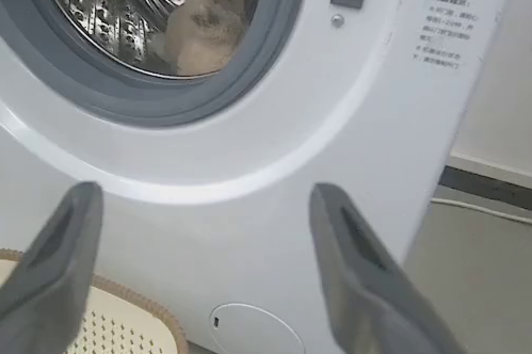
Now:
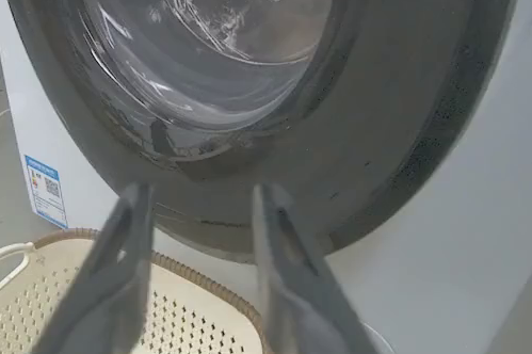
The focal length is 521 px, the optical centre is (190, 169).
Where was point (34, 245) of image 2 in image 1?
out of view
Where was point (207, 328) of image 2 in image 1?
[126, 334]
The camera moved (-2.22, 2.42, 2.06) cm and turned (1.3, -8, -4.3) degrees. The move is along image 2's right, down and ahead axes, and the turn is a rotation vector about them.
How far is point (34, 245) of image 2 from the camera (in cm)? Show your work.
In image 1: out of view, so can't triangulate
Estimated depth ~ 58.0 cm
